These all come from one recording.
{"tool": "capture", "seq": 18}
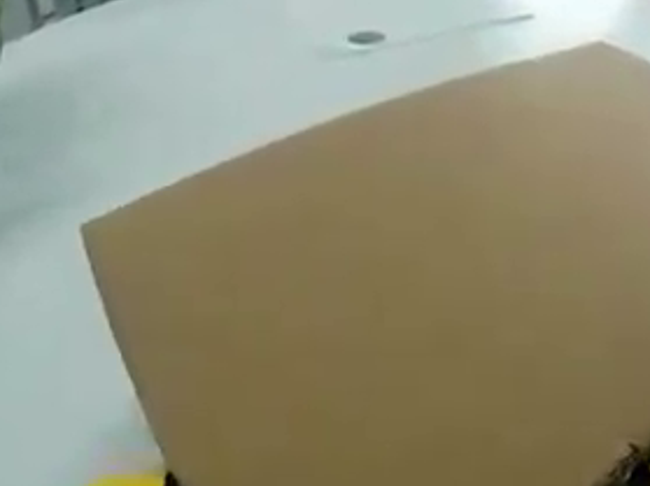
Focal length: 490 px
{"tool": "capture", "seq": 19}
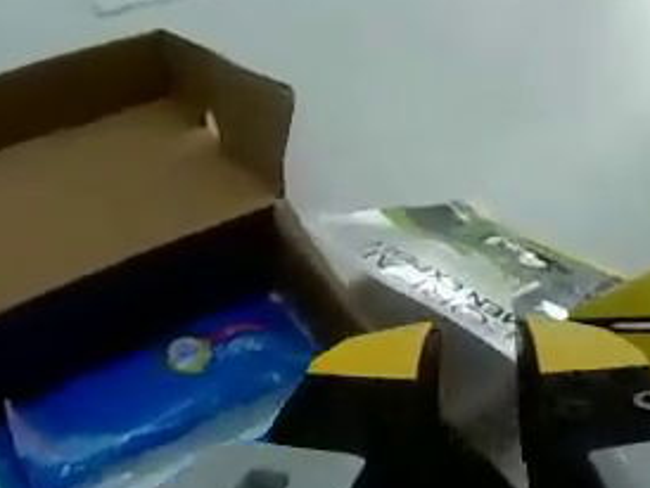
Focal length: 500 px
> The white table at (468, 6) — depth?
I'd say 401 mm.
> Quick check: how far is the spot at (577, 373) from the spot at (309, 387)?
Around 48 mm, point to point.
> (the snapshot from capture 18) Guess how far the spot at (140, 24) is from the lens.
Around 650 mm.
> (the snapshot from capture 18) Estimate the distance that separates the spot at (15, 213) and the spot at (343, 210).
309 mm
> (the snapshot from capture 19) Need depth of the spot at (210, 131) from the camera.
226 mm, roughly.
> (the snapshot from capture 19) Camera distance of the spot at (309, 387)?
Its depth is about 93 mm.
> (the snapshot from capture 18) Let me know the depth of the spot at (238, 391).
Around 105 mm.
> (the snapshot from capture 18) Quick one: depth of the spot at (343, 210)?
Looks like 146 mm.
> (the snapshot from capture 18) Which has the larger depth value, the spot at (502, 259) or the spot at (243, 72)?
The spot at (243, 72) is further.
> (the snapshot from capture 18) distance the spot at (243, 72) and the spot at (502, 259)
~390 mm
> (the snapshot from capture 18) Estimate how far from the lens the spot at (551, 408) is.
Roughly 94 mm.
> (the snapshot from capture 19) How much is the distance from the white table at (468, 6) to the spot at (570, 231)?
That's roughly 237 mm.
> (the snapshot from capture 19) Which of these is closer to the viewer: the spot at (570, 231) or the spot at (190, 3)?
The spot at (570, 231) is closest.
